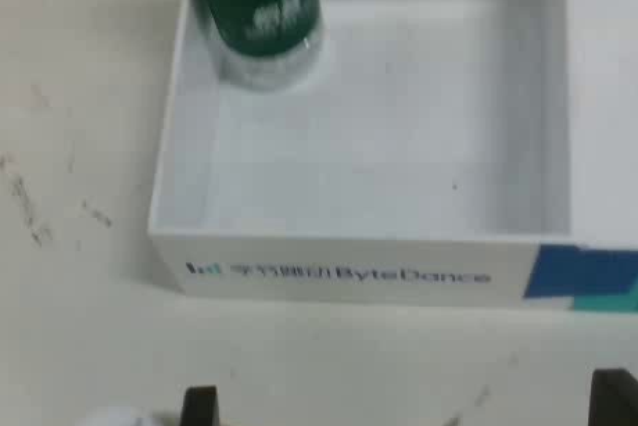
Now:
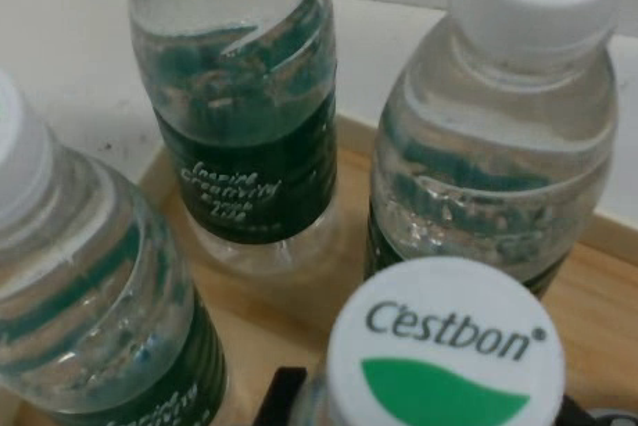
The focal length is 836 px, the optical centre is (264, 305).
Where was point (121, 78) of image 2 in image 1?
[89, 408]
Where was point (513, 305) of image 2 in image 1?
out of view
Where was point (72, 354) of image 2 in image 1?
out of view
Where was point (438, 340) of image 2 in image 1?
out of view
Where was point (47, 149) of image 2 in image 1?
out of view
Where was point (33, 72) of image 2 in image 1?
[13, 414]
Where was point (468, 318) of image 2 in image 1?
out of view
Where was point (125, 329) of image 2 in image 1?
out of view
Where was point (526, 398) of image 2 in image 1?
out of view
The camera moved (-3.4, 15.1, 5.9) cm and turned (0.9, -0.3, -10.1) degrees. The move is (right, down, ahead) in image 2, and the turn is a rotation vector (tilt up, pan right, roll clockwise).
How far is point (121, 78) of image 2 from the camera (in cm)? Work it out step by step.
Same point in image 1: (89, 408)
Lens distortion: small
Without the rotation = (89, 408) rotated by (-0.9, 0.3, 10.1) degrees = (77, 389)
Parallax in y = 389 - 78 = 311 px
Pixels from centre = 389 - 305 = 84 px
Depth = (focal length * move down - pixels from centre * move ahead) / parallax = (836 * 15.1 - 84 * 5.9) / 311 = (12623.6 - 495.6) / 311 = 12128 / 311 = 39.0 cm
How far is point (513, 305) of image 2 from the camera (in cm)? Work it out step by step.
Same point in image 1: out of view, so can't triangulate
Depth by eye: about 13.9 cm
